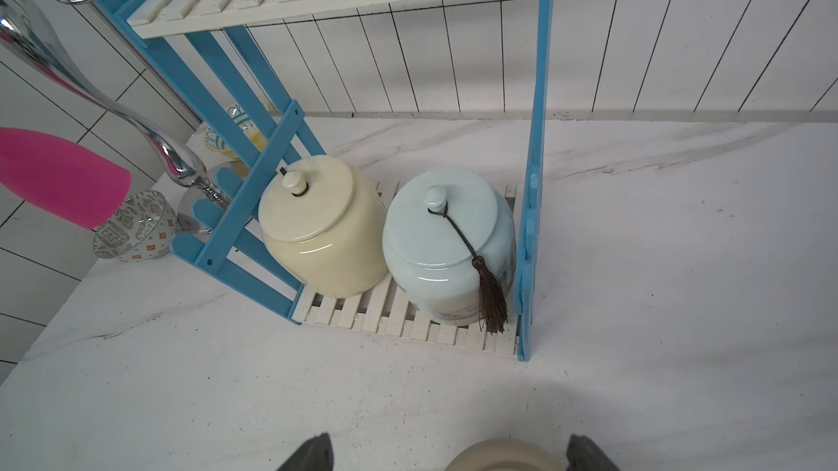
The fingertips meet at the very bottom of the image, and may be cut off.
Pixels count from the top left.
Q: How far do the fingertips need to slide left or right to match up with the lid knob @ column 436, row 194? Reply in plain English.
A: Relative to the jaws, the side-to-side position of the lid knob @ column 436, row 194 is 1.2cm left.
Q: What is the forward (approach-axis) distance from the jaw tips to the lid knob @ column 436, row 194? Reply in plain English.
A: In the gripper's forward direction, the gap from the tips to the lid knob @ column 436, row 194 measures 20.2cm.
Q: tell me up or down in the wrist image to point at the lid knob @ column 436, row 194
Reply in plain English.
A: Judging by the wrist camera, the tool tip reaches alignment with the lid knob @ column 436, row 194 by moving up.
